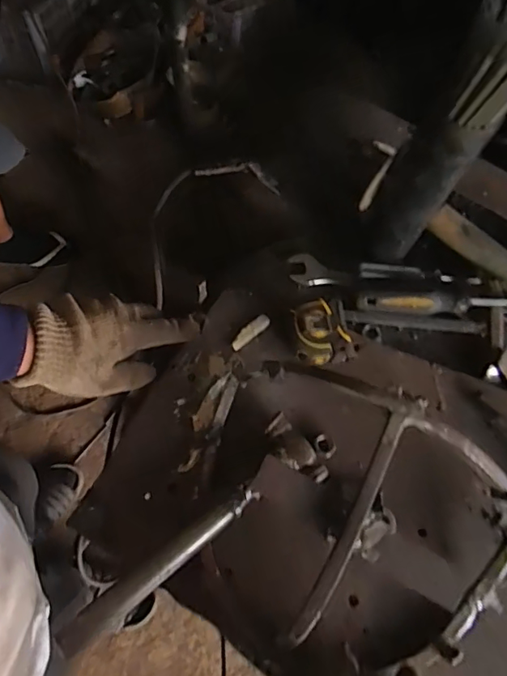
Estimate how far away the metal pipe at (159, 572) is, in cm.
39.3
